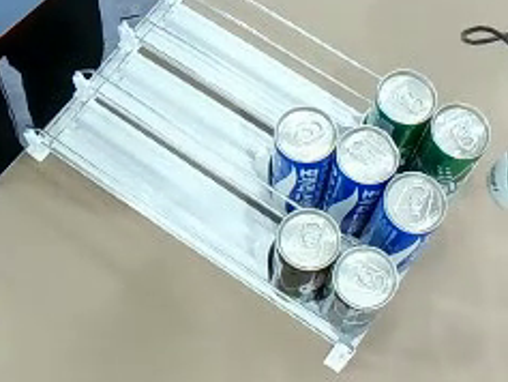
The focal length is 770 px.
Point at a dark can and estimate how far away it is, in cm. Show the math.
Position in the image: (307, 232)
Edges: (276, 245), (333, 262)
Apparent size = sqrt((333 - 276)^2 + (262 - 245)^2) = 59 px
Real size ≈ 4.7 cm
Depth = focal length * real size / apparent size = 770 * 4.7 / 59 = 61.3 cm
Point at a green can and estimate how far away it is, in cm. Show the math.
Position in the image: (451, 151)
Edges: (429, 129), (476, 160)
Apparent size = sqrt((476 - 429)^2 + (160 - 129)^2) = 56 px
Real size ≈ 4.6 cm
Depth = focal length * real size / apparent size = 770 * 4.6 / 56 = 63.2 cm
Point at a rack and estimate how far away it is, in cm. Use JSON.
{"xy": [170, 125], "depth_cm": 77.4}
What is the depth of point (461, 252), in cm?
71.8
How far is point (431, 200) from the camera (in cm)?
58.9
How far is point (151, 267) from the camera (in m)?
0.730
